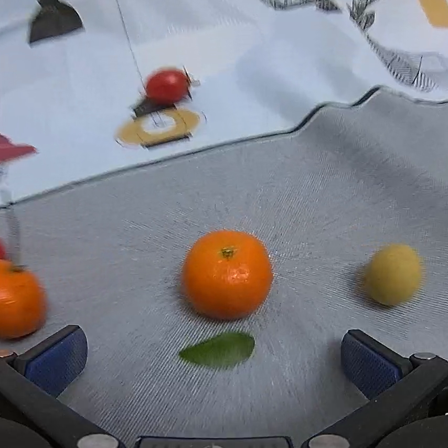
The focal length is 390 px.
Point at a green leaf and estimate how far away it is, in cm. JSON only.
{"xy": [217, 349], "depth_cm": 15.8}
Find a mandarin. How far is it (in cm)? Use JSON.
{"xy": [227, 274], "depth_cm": 15.7}
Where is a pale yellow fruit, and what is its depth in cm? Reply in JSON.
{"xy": [393, 274], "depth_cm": 15.6}
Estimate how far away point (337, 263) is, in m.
0.179
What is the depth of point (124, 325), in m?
0.169
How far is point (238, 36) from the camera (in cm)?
33.7
